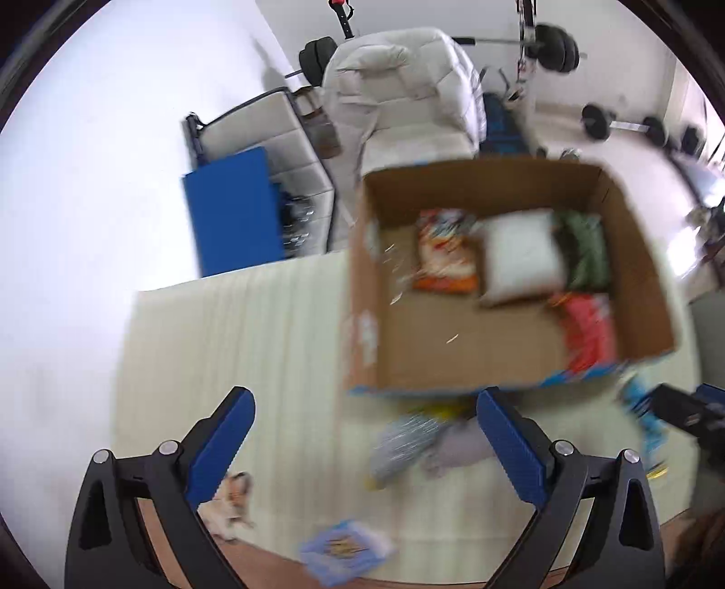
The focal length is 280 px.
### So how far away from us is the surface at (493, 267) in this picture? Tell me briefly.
The surface at (493, 267) has a depth from the camera of 28.9 cm.

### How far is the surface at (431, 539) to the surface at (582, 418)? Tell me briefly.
The straight-line distance between the surface at (431, 539) and the surface at (582, 418) is 23.0 cm.

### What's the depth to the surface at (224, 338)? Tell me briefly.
The depth of the surface at (224, 338) is 42.3 cm.

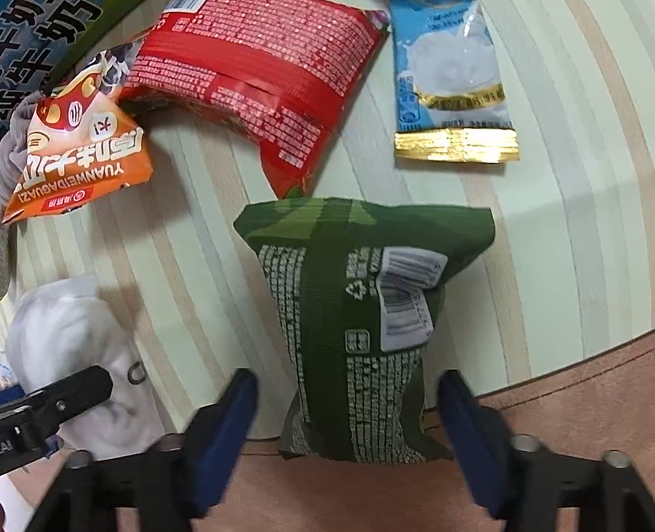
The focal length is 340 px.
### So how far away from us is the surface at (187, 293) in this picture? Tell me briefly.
The surface at (187, 293) has a depth from the camera of 17.1 cm.

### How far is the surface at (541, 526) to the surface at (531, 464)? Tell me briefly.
The straight-line distance between the surface at (541, 526) and the surface at (531, 464) is 1.9 cm.

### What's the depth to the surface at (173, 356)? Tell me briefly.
The depth of the surface at (173, 356) is 18.2 cm.

